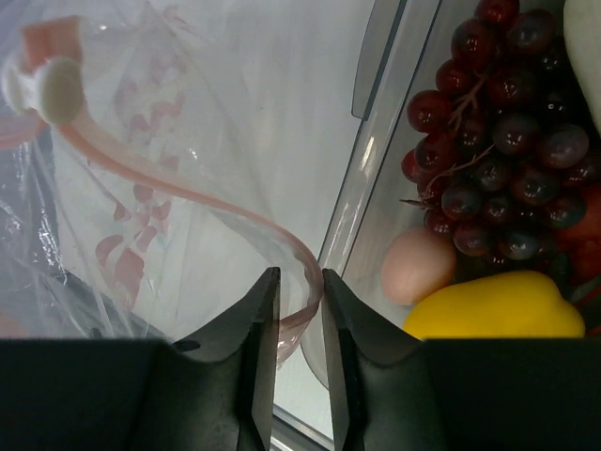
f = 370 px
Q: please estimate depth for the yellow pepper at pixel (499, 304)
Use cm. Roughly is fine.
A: approximately 20 centimeters
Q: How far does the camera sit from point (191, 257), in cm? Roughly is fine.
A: approximately 40 centimeters
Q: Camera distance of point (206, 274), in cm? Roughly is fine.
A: approximately 40 centimeters
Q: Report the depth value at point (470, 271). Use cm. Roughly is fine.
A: approximately 23 centimeters
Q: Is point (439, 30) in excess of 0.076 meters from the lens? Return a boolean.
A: true
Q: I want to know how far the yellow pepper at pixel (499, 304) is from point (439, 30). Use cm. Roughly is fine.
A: approximately 14 centimeters
